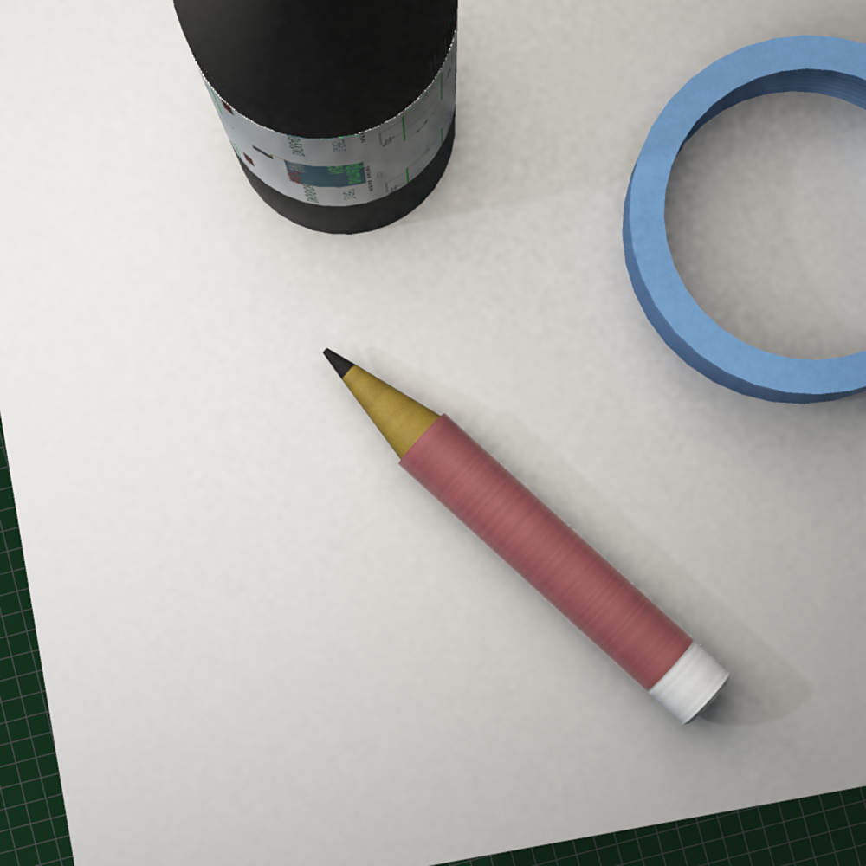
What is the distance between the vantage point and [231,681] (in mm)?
585

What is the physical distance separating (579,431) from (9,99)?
0.178 m

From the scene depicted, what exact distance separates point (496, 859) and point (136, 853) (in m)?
1.278

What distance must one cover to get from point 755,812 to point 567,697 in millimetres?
1292

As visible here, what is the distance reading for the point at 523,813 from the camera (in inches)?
22.89

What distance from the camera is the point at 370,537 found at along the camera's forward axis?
23.16 inches

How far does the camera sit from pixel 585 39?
0.600 m

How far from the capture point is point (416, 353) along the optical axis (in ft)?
1.945

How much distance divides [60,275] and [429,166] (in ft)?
0.353

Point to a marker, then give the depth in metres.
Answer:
(540, 547), 0.570 metres

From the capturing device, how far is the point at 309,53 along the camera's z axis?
0.439 metres

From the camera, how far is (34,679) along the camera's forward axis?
184.5 centimetres

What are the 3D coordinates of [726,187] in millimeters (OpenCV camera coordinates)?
(79, -66, 596)

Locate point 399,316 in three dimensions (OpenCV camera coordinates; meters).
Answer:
(-0.009, -0.031, 0.594)

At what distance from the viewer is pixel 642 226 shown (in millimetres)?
571
